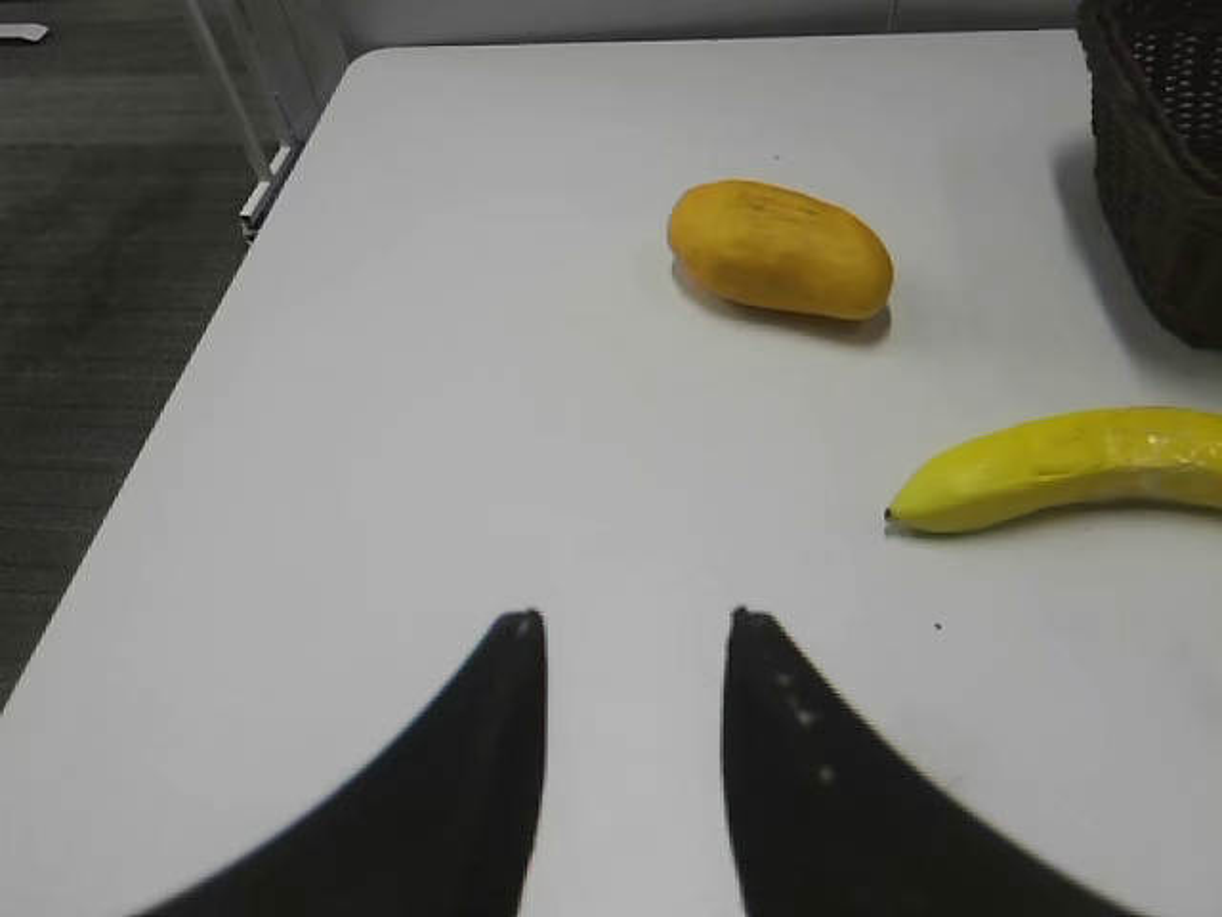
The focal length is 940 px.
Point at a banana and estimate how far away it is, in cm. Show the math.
Location: (1060, 469)
Edges: (1049, 417), (1057, 508)
Apparent size = sqrt((1057 - 1049)**2 + (508 - 417)**2) = 91 px
Physical size ~ 3.6 cm
Distance = focal length * physical size / apparent size = 940 * 3.6 / 91 = 37.2 cm
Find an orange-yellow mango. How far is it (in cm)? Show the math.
Location: (781, 251)
Edges: (667, 230), (893, 268)
Apparent size = sqrt((893 - 667)**2 + (268 - 230)**2) = 229 px
Physical size ~ 10.6 cm
Distance = focal length * physical size / apparent size = 940 * 10.6 / 229 = 43.5 cm
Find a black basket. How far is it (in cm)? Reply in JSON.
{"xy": [1159, 155], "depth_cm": 38.5}
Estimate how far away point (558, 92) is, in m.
0.597
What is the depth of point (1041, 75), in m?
0.576
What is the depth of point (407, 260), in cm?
50.2
